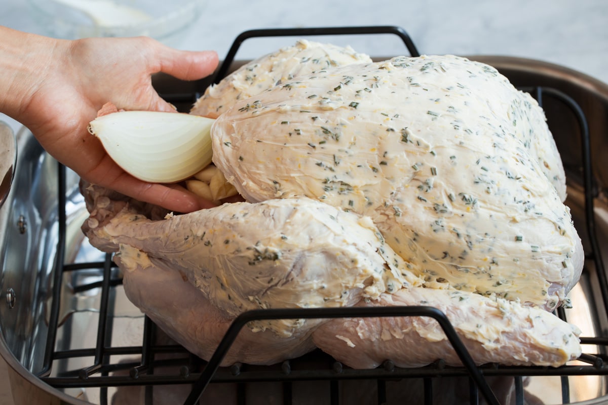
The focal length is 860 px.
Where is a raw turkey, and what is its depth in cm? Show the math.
Location: (362, 217)
Edges: (84, 228), (566, 210)
Apparent size = √((566 − 84)² + (228 − 210)²) = 482 px
True size ≈ 35.0 cm
Distance from the camera = focal length × true size / apparent size = 860 × 35.0 / 482 = 62.4 cm
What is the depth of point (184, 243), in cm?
63.6
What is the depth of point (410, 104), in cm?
63.6
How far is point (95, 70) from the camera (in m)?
0.732
